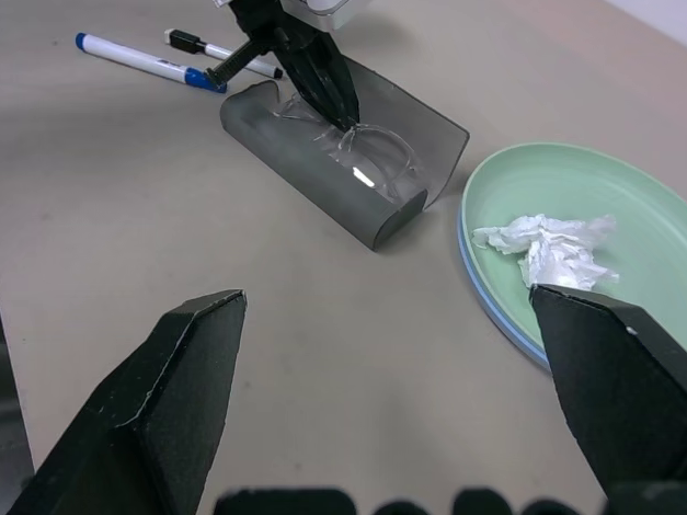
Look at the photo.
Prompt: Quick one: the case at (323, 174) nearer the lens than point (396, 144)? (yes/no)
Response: yes

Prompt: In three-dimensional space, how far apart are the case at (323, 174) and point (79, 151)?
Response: about 0.166 m

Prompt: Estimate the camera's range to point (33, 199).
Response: about 0.254 m

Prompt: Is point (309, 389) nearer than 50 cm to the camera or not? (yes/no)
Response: yes

